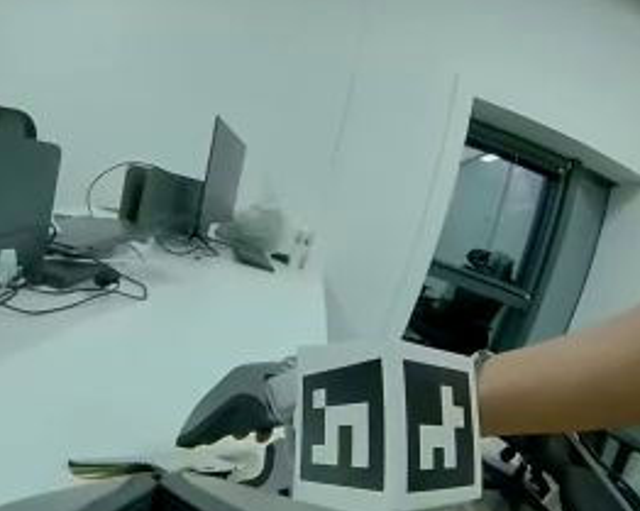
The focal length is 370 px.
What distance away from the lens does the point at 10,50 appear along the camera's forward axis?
1853 millimetres

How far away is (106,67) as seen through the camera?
1916 mm

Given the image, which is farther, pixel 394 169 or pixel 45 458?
pixel 394 169

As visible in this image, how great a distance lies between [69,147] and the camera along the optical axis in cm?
196.3

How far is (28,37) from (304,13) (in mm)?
1885

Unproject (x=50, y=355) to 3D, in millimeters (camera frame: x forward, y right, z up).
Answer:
(340, -306, -119)

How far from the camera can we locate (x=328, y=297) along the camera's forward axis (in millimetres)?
2099

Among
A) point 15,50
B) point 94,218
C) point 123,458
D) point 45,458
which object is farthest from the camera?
point 15,50

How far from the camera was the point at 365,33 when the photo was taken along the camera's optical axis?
1951 mm

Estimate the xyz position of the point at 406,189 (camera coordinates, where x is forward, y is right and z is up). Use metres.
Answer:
(2.039, 0.451, 0.336)

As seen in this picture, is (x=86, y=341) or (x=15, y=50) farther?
(x=15, y=50)

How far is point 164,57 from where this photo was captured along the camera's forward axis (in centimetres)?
192.6

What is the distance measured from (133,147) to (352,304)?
1562 millimetres

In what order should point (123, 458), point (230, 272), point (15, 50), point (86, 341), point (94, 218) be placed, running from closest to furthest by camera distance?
point (123, 458) → point (86, 341) → point (94, 218) → point (230, 272) → point (15, 50)

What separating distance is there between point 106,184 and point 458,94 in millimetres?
2043

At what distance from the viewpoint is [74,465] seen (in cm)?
20.9

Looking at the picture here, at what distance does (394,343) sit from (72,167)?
2485 millimetres

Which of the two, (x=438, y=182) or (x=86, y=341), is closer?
(x=86, y=341)

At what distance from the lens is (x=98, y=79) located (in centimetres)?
192.0

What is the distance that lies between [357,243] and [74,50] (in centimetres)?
213.6

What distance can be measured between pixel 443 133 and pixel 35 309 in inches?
79.96

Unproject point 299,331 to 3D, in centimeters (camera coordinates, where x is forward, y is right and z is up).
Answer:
(79.7, -3.9, -16.0)

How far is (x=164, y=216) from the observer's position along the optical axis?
3.890 feet
